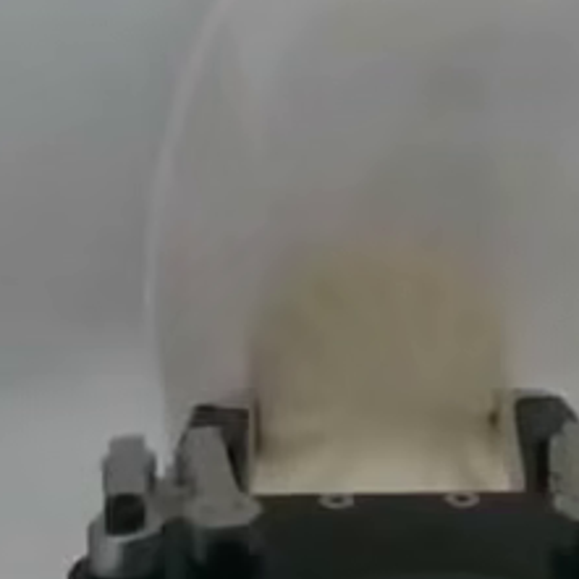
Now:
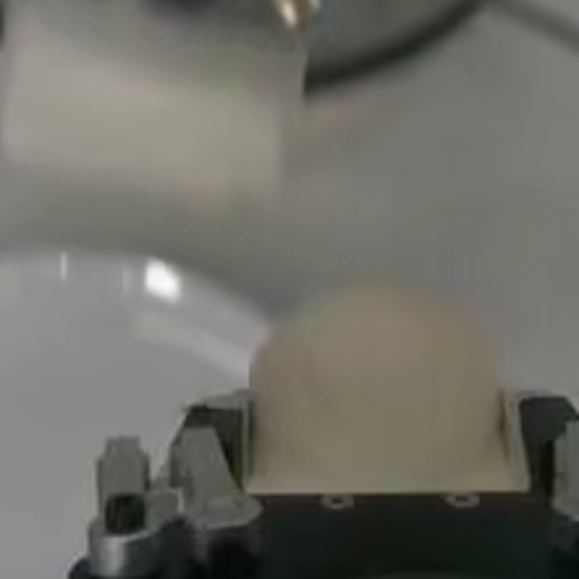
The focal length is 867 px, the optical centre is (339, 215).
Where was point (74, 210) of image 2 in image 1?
out of view
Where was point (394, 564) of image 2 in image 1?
on the gripper
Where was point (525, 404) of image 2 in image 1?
on the gripper
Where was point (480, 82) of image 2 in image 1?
out of view
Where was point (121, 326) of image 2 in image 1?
out of view
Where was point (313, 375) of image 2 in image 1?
moved
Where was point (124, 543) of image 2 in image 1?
on the gripper
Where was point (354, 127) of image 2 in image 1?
out of view
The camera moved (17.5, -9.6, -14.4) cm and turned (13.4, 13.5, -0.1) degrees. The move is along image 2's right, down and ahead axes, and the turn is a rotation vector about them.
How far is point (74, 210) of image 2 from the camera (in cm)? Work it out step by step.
Same point in image 1: out of view, so can't triangulate
Depth by eye ≈ 42.7 cm
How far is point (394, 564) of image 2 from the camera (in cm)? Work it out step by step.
Same point in image 1: it moves with the camera, so can't triangulate
Depth by eye ≈ 14.9 cm
